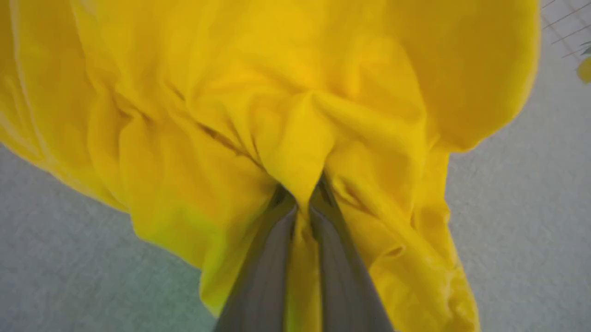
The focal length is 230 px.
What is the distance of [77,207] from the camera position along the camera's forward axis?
0.315 feet

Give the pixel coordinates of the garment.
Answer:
(276, 92)

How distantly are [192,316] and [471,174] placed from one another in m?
0.16

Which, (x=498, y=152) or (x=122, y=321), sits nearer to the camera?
(x=122, y=321)

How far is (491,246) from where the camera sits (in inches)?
4.83

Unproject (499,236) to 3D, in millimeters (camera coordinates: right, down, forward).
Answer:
(119, 46, 125)

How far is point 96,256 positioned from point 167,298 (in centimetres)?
3.6

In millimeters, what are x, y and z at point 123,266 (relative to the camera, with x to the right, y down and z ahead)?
(-74, 47, 94)

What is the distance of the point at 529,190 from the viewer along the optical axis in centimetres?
13.8

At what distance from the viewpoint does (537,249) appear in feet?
0.43

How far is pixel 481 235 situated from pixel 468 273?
2.2cm

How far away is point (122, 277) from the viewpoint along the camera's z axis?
93 mm

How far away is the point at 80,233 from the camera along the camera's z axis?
3.72 inches

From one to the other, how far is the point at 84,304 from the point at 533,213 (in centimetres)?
24.6

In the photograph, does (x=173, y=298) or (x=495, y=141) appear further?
(x=495, y=141)

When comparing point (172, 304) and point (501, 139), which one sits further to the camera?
point (501, 139)

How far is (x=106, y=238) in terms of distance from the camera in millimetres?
96

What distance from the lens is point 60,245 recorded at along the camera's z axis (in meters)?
0.09
